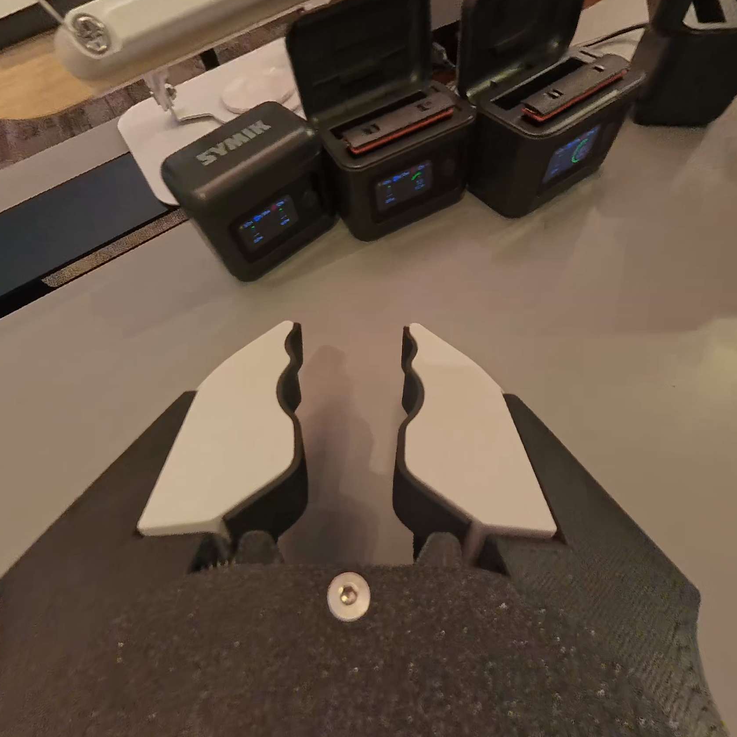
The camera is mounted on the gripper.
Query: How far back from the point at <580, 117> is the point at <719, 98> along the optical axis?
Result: 38 millimetres
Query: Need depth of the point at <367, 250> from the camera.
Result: 206 millimetres
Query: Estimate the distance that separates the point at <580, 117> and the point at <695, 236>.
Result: 88 millimetres
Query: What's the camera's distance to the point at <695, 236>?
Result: 188 millimetres
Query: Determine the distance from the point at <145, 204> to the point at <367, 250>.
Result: 172 millimetres
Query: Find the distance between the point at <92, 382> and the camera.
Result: 186 millimetres
